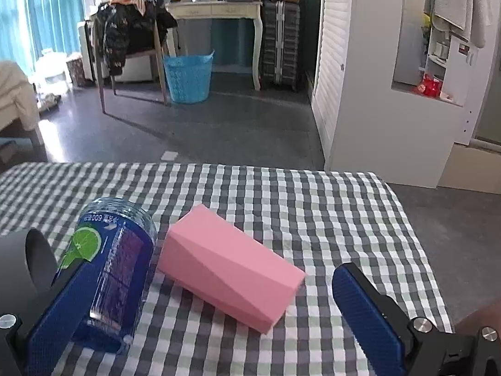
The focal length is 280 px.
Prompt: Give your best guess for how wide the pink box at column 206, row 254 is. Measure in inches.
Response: about 2.2 inches

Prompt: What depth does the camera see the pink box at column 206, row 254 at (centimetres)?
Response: about 18.8 centimetres

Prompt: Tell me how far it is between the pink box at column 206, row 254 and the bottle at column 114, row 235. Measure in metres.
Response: about 0.067 metres

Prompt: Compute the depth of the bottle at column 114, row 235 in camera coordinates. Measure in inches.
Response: about 7.5 inches

